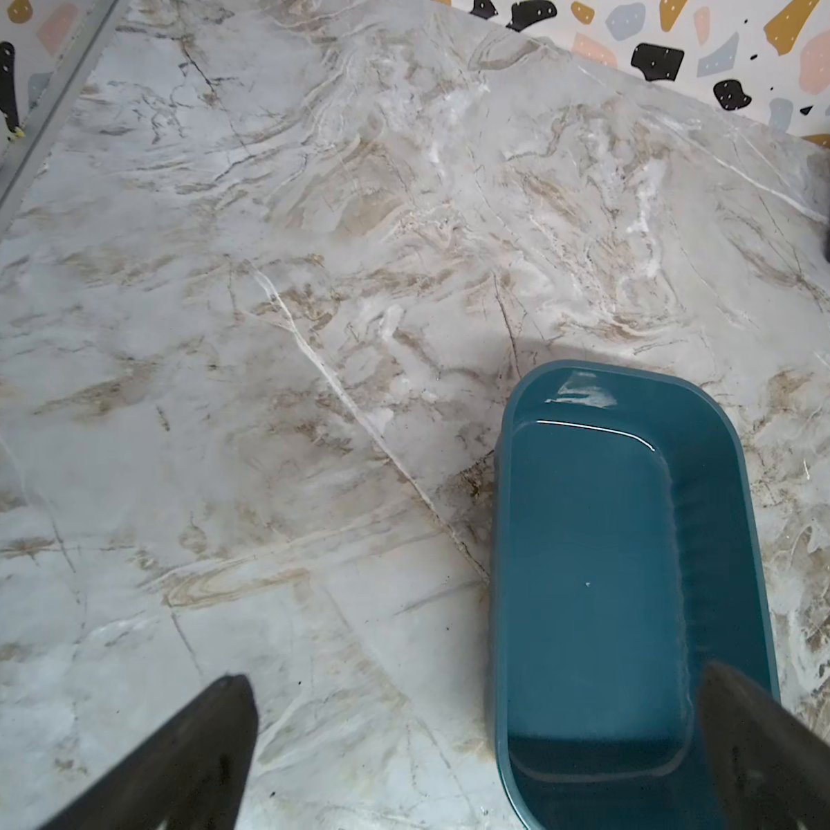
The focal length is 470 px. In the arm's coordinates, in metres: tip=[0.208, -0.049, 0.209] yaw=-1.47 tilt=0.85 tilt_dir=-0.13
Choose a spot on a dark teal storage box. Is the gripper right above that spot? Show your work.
Dark teal storage box: at (626, 568)
Where the gripper would land: (394, 637)
Error right in the picture ≈ 0.157 m
Error up in the picture ≈ 0.038 m
Picture right, in the arm's axes = (cos(yaw), sin(yaw)) = (cos(-1.47), sin(-1.47)) = (0.101, -0.995)
Picture up, in the arm's axes = (-sin(yaw), cos(yaw)) = (0.995, 0.101)
Move = error right × picture right + error up × picture up = 0.157 × (0.101, -0.995) + 0.038 × (0.995, 0.101) = (0.054, -0.152) m
New position = tip + move = (0.208, -0.049) + (0.054, -0.152) = (0.262, -0.201) m
Distance to move = √(0.054² + (-0.152)²) = 0.161 m
Lined up (within 0.02 m)? 0.161 ≥ 0.02, so no
